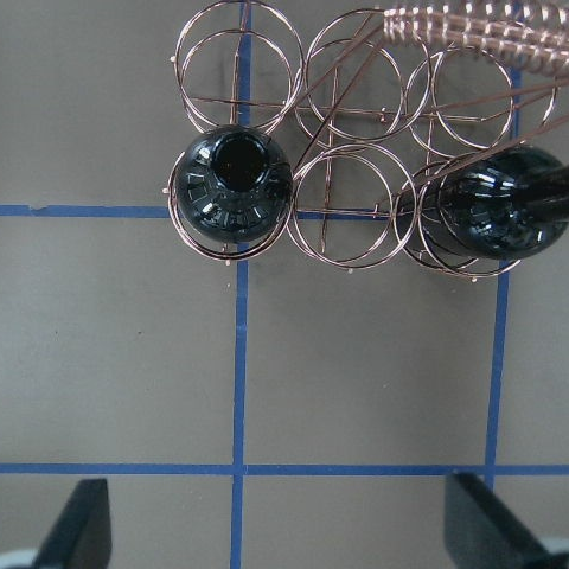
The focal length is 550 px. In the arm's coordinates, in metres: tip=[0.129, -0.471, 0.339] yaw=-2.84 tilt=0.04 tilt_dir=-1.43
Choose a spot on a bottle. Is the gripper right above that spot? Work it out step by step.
Bottle: pixel (505, 208)
Spot straight below the gripper: (244, 328)
Gap right in the image ≈ 0.146 m
Gap up in the image ≈ 0.093 m
Image right, in the arm's axes = (cos(yaw), sin(yaw)) = (cos(-2.84), sin(-2.84)) = (-0.955, -0.297)
Image up, in the arm's axes = (-sin(yaw), cos(yaw)) = (0.297, -0.955)
Move = gap right × image right + gap up × image up = 0.146 × (-0.955, -0.297) + 0.093 × (0.297, -0.955) = (-0.112, -0.132) m
Goal = tip + move = (0.129, -0.471) + (-0.112, -0.132) = (0.017, -0.603) m
Length of the move = √((-0.112)² + (-0.132)²) = 0.173 m
Lined up (within 0.02 m)? 0.173 ≥ 0.02, so no
